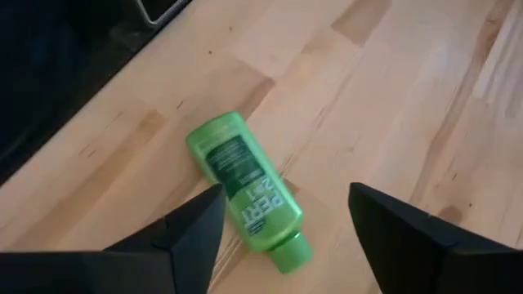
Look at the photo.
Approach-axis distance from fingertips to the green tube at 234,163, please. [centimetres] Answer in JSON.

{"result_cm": 4.4}

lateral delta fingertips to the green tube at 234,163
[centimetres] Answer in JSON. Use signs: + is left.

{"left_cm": 2.9}

